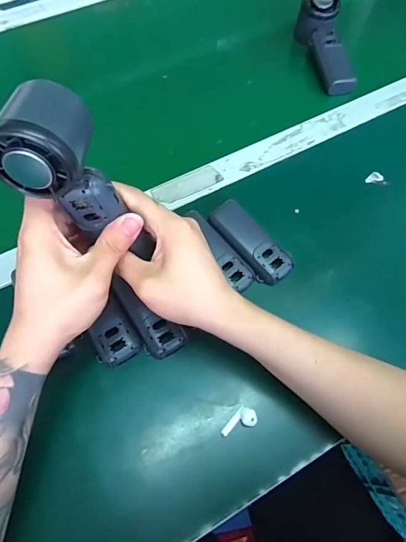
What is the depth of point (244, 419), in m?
0.342
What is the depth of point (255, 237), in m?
0.417
